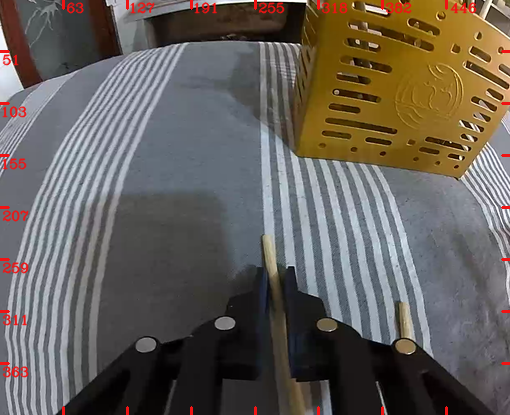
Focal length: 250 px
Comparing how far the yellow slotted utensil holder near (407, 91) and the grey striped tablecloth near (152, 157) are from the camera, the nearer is the yellow slotted utensil holder.
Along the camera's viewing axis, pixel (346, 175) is 15.9 cm out.
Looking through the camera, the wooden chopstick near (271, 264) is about 12.6 cm away.
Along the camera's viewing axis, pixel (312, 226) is 13.8 cm out.
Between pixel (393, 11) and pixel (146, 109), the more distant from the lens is pixel (146, 109).
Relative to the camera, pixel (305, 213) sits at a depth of 14.3 cm.
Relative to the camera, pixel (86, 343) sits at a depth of 9.8 cm.
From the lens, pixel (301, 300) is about 9.4 cm away.
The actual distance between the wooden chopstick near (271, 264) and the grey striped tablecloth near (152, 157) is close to 10.8 cm.
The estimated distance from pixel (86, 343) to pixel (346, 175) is 18.6 cm.
